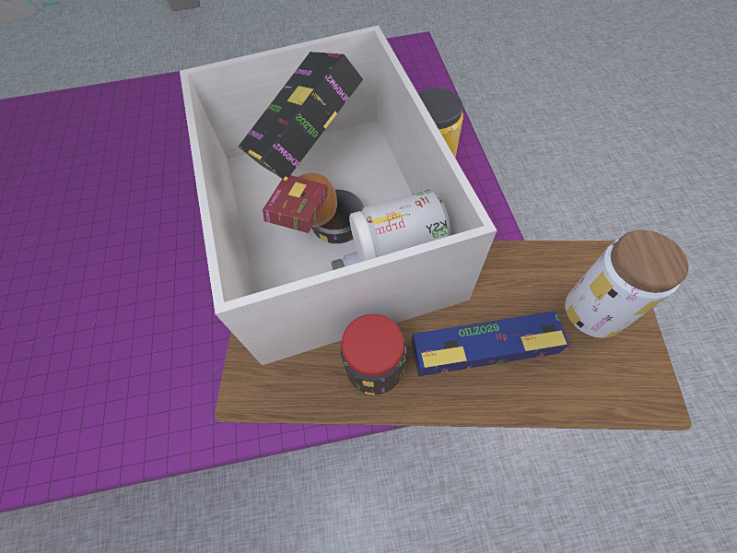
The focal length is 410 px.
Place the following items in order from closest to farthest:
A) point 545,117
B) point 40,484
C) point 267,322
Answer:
1. point 267,322
2. point 40,484
3. point 545,117

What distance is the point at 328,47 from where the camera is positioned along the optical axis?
0.621m

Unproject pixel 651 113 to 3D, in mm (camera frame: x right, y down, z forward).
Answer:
(1170, -672, 1708)

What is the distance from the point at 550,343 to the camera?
51.3 centimetres

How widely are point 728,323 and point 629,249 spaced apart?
45.84 inches

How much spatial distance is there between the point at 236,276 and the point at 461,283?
281 millimetres

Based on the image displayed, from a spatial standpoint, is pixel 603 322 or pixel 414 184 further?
pixel 414 184

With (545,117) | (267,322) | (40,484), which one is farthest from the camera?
(545,117)

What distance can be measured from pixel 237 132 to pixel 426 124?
34.4cm

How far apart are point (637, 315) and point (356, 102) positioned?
538mm

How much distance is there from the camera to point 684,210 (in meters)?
1.469

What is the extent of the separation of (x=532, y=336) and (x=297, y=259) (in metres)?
0.347

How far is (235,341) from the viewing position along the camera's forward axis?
0.571m

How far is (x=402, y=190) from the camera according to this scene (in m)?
0.684

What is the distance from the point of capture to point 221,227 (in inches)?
20.00

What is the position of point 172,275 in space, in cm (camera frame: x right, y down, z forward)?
(-29.8, -0.2, 63.0)

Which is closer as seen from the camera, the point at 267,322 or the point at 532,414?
the point at 267,322

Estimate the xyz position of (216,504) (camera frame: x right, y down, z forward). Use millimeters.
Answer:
(-400, 598, 1084)

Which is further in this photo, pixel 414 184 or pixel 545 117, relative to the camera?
pixel 545 117

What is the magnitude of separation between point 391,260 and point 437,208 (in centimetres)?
10.3

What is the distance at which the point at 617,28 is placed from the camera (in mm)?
1997

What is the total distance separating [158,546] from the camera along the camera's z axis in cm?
104.5

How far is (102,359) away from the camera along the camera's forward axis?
56.9 centimetres
